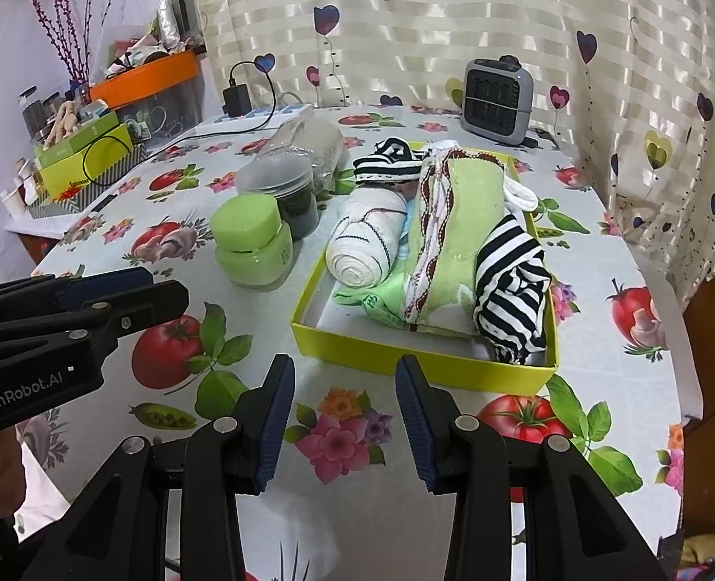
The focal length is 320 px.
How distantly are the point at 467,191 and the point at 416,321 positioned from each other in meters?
0.080

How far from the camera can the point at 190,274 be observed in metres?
0.258

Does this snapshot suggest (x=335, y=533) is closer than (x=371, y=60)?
Yes

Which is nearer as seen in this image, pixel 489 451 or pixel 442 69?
pixel 489 451

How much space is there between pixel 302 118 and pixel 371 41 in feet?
1.020

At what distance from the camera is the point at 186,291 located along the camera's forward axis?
5.37 inches

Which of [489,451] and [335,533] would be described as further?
[335,533]

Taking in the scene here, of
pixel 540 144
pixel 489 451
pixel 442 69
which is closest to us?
pixel 489 451

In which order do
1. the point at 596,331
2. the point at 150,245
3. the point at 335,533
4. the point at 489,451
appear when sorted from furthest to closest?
1. the point at 150,245
2. the point at 596,331
3. the point at 335,533
4. the point at 489,451

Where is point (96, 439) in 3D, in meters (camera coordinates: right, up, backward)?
(-0.182, -0.108, -0.146)

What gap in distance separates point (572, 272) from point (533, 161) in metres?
0.253

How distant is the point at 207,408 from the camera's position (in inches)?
6.74

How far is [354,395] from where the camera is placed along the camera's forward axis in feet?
0.578

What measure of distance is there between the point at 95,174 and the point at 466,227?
26.88 inches

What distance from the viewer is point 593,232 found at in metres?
0.267

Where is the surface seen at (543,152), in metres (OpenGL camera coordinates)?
(0.311, 0.226, -0.422)

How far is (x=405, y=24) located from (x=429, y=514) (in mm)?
681

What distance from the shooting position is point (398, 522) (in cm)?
12.4

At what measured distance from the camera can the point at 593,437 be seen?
0.137 metres

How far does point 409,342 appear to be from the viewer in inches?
7.73

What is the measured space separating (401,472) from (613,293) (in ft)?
0.757

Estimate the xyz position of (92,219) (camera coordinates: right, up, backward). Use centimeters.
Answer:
(-43.5, 11.6, -37.5)

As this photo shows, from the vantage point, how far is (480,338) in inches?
7.55
